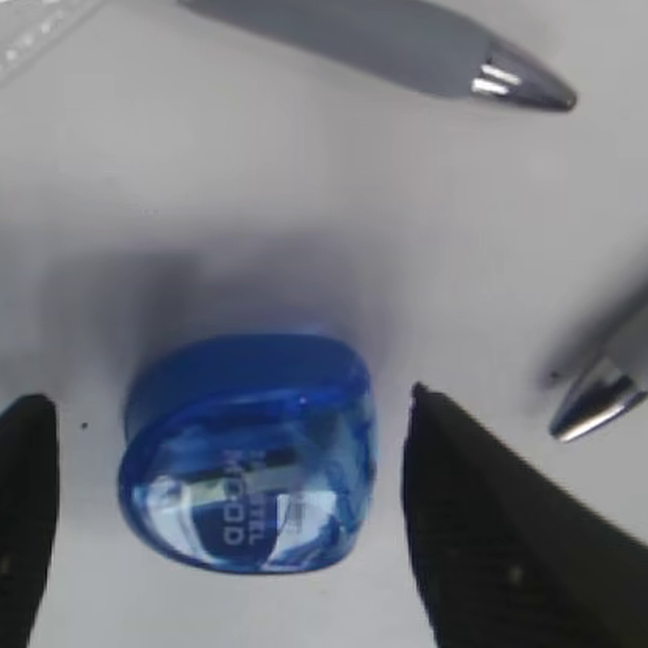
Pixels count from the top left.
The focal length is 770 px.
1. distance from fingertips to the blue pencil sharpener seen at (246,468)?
0.7 cm
